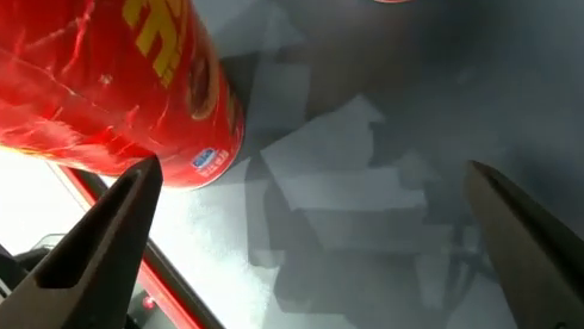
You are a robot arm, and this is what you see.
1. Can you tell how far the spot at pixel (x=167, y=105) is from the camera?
5 inches
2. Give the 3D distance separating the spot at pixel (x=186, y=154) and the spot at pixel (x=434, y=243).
6 inches
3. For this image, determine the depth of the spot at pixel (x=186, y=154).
6 inches
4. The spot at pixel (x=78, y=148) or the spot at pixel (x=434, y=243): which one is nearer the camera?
The spot at pixel (x=78, y=148)
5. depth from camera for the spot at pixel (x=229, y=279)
8 inches
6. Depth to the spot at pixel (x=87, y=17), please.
3 inches
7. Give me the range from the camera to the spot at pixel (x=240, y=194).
9 inches
